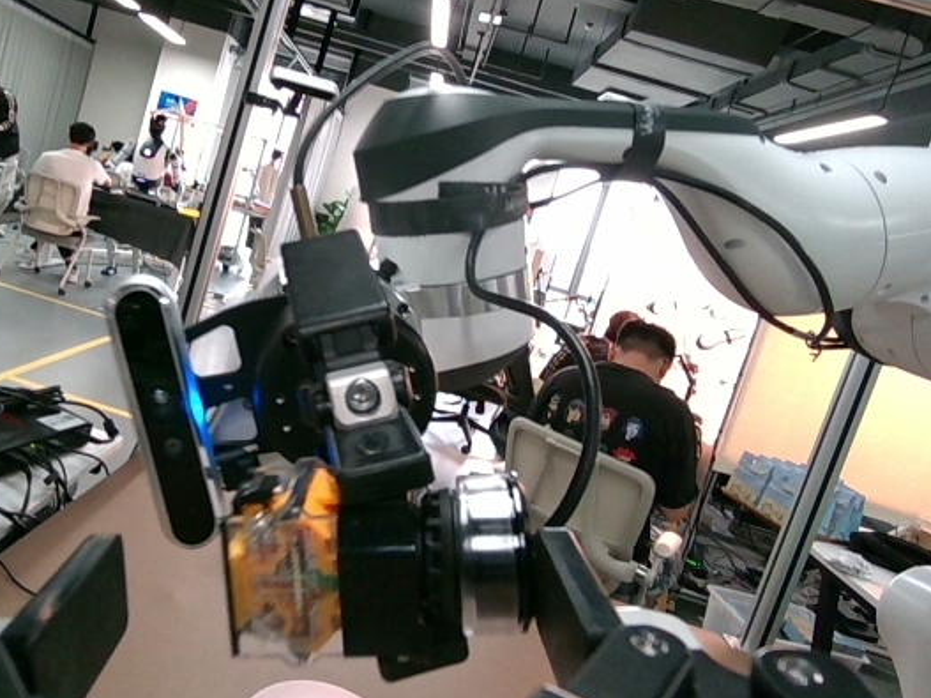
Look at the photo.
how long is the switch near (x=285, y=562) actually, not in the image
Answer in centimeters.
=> 4.2 cm.
